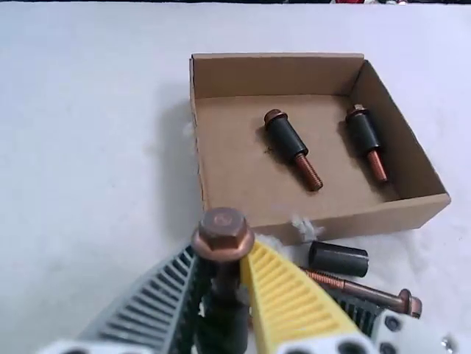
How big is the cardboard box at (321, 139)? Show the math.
Real size ≈ 16.4 cm
Edges: (198, 153), (411, 130)
Size in the image = √((411 − 198)² + (153 − 130)²) = 214 px
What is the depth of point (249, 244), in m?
0.113
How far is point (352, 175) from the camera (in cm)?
26.6
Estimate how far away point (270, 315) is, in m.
0.086
